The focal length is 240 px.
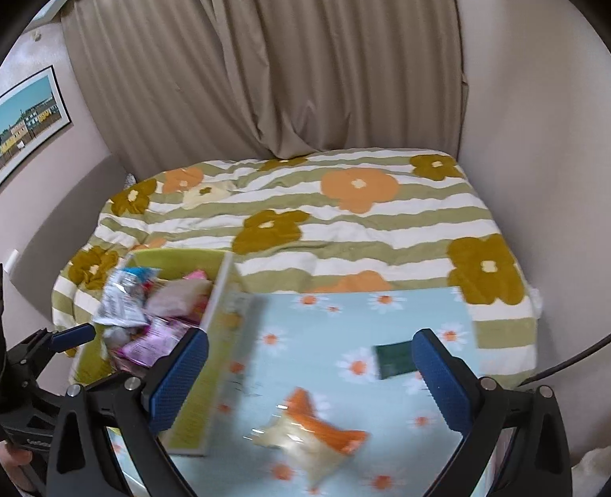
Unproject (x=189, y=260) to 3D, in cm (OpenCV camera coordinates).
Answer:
(-20.7, 1.9, 39.9)

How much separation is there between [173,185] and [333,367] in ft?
3.977

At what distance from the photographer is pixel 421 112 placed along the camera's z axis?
1053 millimetres

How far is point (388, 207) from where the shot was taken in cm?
79.3

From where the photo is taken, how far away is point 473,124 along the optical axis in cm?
86.1

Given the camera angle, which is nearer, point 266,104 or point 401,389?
point 401,389

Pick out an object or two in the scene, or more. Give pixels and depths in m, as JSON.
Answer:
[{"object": "striped floral quilt", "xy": [347, 229], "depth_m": 0.744}, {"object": "small dark green packet", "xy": [395, 360], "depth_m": 0.302}, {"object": "light blue daisy cloth", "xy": [327, 329], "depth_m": 0.362}, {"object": "green box", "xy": [177, 259], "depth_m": 0.402}]

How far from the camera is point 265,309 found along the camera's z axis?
1.344ft

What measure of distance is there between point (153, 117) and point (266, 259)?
1.201 metres

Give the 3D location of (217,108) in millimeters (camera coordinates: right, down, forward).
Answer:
(-479, -770, 1118)

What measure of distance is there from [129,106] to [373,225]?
153.1 cm

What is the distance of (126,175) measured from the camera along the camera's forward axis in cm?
127.2

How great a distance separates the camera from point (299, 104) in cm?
106.9

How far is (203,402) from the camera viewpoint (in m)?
0.258

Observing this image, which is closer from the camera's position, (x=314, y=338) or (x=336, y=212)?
(x=314, y=338)

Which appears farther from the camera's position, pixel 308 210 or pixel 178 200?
pixel 178 200

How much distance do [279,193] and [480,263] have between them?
0.752 meters

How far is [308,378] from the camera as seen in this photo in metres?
0.310
